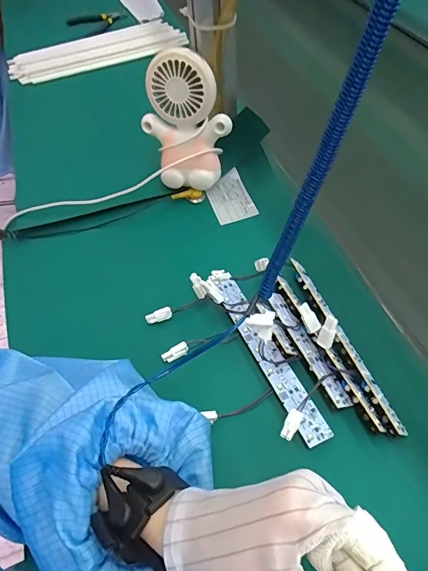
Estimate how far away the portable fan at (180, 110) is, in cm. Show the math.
Edge pixels: (160, 52), (211, 187)
Real span ~ 16.9 cm
Span in pixels = sqrt((211 - 160)**2 + (187 - 52)**2) = 144 px
Focal length ~ 410 px
Depth = focal length * real span / span in pixels = 410 * 16.9 / 144 = 48.1 cm
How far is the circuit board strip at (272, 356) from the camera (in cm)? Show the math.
Edge pixels: (224, 280), (321, 443)
Real span ~ 17.6 cm
Span in pixels = sqrt((321 - 224)**2 + (443 - 280)**2) = 190 px
Depth = focal length * real span / span in pixels = 410 * 17.6 / 190 = 38.0 cm
